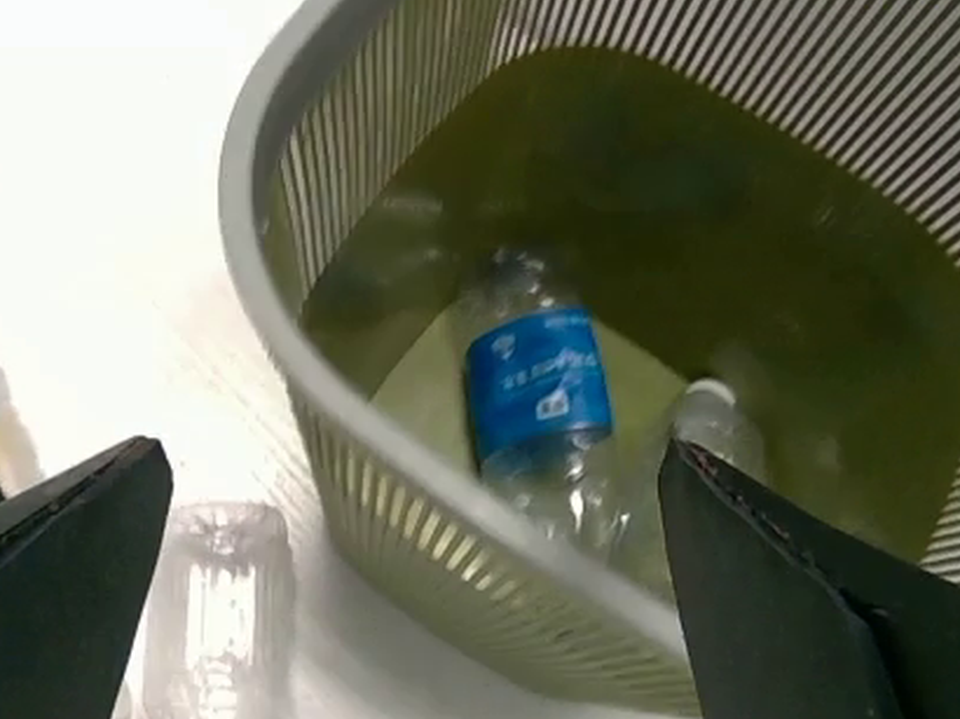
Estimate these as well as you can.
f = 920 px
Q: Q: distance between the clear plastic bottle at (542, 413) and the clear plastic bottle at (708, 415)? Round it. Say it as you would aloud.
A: three inches
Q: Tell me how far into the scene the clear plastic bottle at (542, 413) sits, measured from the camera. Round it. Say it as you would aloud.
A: eighteen inches
